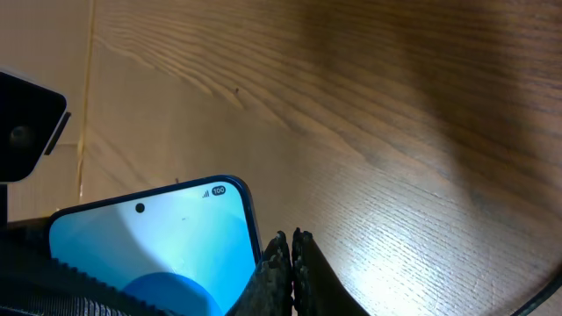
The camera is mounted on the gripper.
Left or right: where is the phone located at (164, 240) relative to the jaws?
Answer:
Left.
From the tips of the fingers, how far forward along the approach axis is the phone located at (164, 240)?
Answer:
Approximately 0.2 in.
